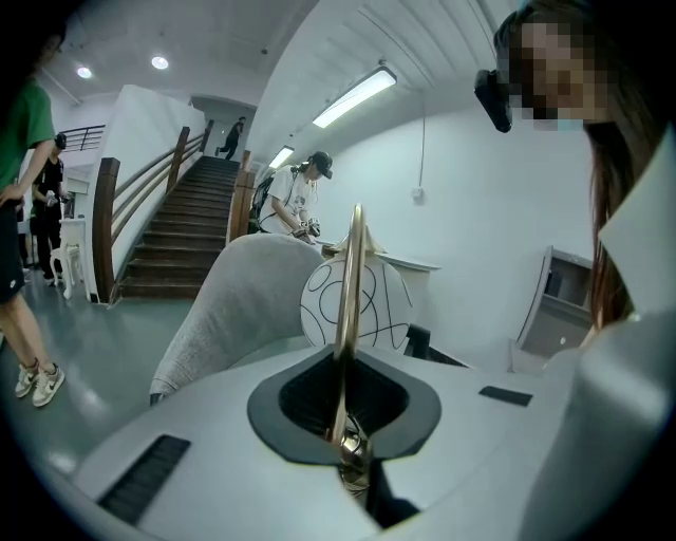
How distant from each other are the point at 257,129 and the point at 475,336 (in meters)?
3.88

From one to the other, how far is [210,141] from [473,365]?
256.99 inches

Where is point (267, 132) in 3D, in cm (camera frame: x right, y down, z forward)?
(-122.6, -240.8, 221.5)

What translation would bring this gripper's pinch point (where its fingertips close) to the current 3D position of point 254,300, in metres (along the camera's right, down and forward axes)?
(-0.183, 0.018, 0.203)

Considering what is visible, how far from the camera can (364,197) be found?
1763mm

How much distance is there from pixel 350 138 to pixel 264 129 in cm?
152.3

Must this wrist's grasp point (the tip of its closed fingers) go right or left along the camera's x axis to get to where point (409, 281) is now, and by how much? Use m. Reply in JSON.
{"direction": "right", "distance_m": 0.425}

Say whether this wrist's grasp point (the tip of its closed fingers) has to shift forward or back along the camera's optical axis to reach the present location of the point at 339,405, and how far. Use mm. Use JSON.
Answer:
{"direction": "back", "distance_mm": 22}

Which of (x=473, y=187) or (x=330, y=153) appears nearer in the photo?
(x=473, y=187)

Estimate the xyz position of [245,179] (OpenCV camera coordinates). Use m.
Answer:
(-0.820, -0.797, 1.219)

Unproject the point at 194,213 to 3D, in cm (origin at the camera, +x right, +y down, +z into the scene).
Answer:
(-221.9, -83.7, 194.7)

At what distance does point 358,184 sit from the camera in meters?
1.85

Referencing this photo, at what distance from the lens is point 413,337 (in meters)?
0.36

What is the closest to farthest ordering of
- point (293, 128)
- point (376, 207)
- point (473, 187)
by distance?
1. point (473, 187)
2. point (376, 207)
3. point (293, 128)

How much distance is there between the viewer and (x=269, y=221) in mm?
1336

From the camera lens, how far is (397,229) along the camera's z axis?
4.705ft

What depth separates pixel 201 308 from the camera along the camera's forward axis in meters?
0.21

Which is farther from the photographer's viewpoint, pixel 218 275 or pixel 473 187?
pixel 473 187

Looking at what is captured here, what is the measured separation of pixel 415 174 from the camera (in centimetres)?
125.4

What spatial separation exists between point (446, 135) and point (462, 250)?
39.83 inches

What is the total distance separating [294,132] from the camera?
7.509ft

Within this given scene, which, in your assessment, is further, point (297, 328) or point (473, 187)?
point (473, 187)

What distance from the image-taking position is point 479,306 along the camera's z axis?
2.868 ft

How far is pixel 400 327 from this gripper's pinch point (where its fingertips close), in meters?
0.06

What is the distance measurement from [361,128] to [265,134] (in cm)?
179.2

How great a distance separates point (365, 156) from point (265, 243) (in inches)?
78.18

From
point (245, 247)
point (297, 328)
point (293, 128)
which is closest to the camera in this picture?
point (245, 247)
